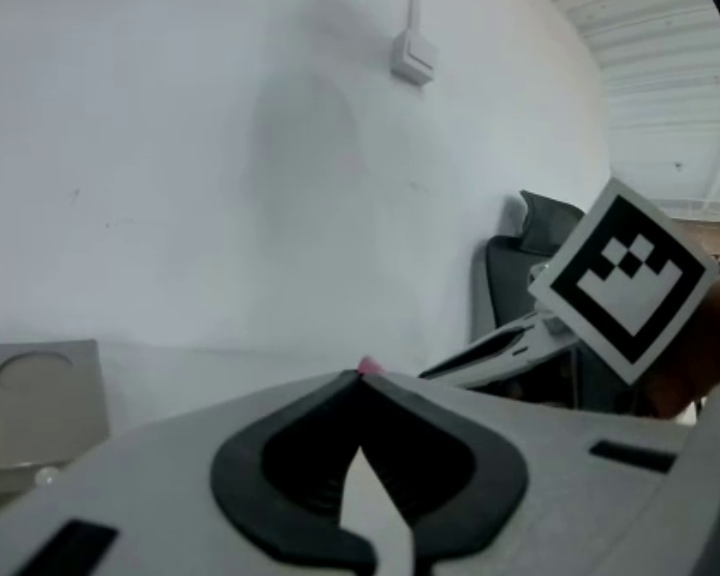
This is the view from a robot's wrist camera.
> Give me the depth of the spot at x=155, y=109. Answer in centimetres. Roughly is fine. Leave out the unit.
24
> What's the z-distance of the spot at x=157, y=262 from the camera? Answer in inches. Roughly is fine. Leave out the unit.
12
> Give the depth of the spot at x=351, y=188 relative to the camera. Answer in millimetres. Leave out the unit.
407
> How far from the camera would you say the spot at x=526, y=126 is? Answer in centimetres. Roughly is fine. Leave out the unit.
57
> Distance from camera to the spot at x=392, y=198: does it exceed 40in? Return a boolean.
false
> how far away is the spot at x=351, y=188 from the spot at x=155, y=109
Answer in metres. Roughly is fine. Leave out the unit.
0.32
